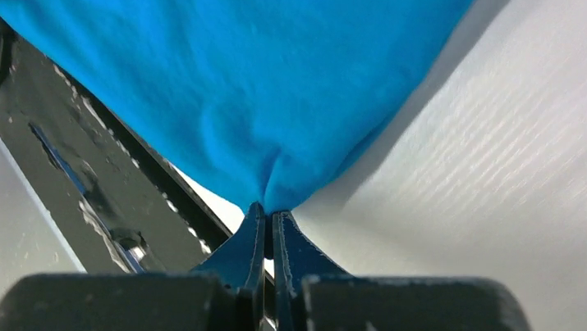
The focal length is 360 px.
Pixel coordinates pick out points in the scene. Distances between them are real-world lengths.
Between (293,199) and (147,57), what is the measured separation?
0.352 ft

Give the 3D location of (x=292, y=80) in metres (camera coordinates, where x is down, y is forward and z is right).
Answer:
(-0.035, 0.146, -0.001)

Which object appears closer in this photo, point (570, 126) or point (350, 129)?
point (570, 126)

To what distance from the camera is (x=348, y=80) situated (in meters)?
0.14

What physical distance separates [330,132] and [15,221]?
362 millimetres

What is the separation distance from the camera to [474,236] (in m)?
0.12

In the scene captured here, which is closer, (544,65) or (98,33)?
(544,65)

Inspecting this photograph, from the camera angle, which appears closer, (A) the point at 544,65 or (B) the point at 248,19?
(A) the point at 544,65

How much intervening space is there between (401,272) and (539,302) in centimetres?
4.3

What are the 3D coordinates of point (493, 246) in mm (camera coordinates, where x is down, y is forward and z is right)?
(27, 121, 67)

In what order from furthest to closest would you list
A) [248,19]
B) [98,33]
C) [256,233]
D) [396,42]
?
[98,33], [248,19], [396,42], [256,233]

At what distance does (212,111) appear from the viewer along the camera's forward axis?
16.4 centimetres

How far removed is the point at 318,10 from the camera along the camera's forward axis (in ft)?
0.45

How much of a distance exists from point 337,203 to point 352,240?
17 mm

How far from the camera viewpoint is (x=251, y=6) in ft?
0.49

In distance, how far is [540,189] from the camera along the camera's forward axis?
4.45 inches

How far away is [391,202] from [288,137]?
0.05 metres

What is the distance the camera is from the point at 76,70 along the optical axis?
0.627 feet

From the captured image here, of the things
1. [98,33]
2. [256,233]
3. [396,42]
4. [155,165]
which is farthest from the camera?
[155,165]

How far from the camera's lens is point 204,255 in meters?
0.20

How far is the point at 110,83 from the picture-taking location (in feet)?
0.60

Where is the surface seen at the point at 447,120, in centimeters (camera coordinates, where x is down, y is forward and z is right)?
(-1.5, 12.4, 5.2)

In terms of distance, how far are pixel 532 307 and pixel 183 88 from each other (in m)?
0.16
